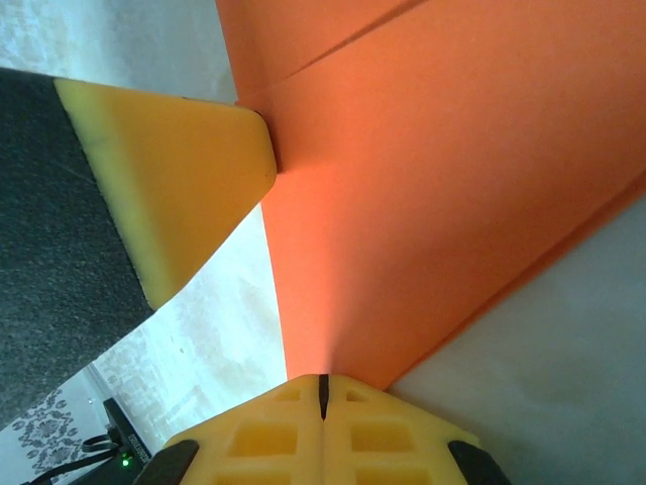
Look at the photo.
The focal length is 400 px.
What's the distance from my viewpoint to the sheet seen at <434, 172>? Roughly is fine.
Roughly 0.06 metres.
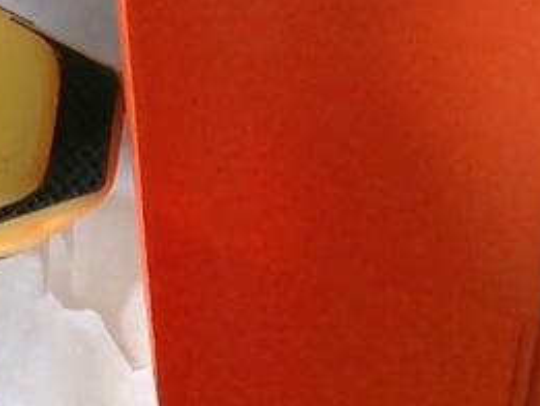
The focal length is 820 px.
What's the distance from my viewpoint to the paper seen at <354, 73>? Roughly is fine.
Roughly 0.11 metres.
